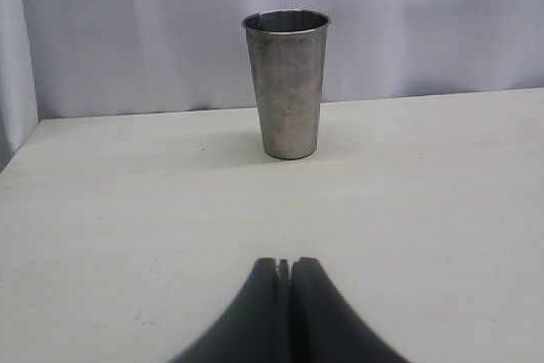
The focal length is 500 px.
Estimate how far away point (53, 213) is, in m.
0.48
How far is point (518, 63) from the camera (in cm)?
69.4
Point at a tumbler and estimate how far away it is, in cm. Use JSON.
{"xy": [288, 81], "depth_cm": 49.3}
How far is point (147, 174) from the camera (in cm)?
53.3
